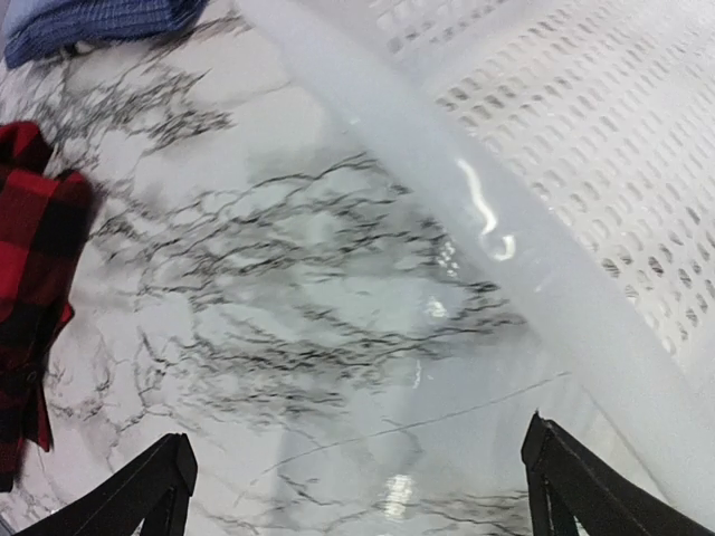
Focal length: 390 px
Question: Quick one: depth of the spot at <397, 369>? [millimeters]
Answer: 164 millimetres

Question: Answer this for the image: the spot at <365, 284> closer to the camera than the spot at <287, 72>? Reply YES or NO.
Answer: YES

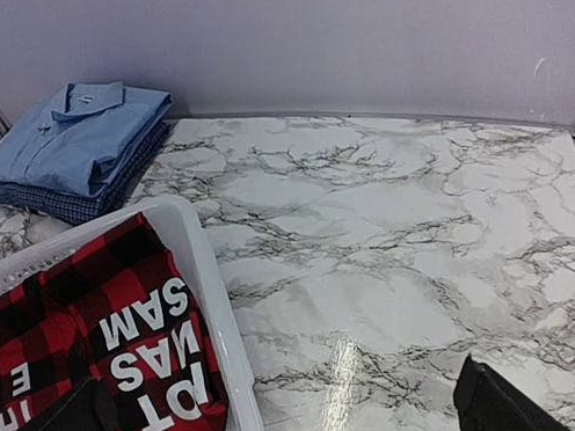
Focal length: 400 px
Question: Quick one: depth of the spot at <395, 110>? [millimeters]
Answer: 558 millimetres

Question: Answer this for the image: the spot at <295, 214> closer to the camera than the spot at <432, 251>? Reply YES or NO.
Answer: NO

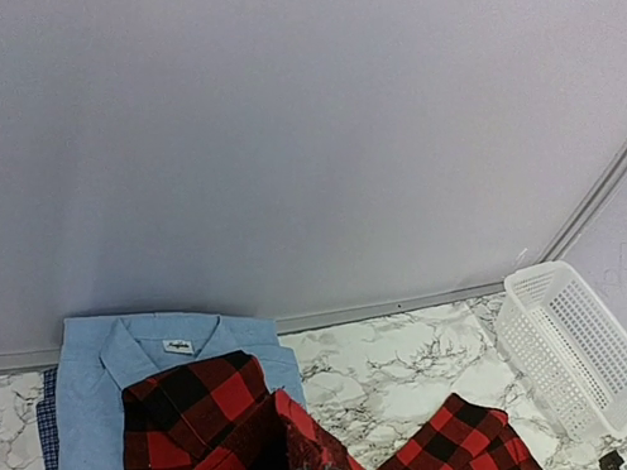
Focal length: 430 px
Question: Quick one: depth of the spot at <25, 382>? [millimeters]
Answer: 429 millimetres

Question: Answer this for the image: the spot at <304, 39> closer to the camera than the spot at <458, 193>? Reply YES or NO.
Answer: YES

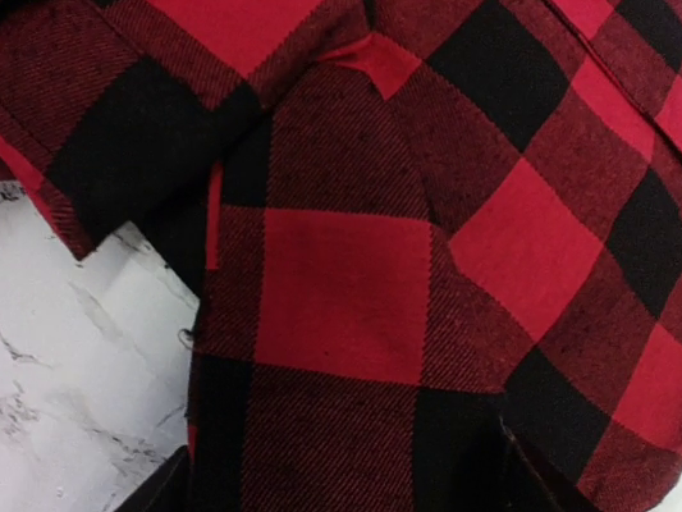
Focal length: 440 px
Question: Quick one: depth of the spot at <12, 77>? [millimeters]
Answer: 71 millimetres

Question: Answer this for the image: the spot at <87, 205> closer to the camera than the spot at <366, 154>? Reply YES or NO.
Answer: YES

